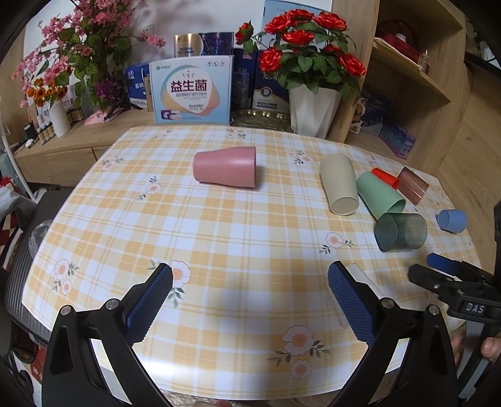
object width the pink cup @ (225,167) = 2.4 inches.
printed box position in the image = (193,91)
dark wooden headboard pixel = No dark wooden headboard in view.
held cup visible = No.
checked tablecloth (x, y) = (219,238)
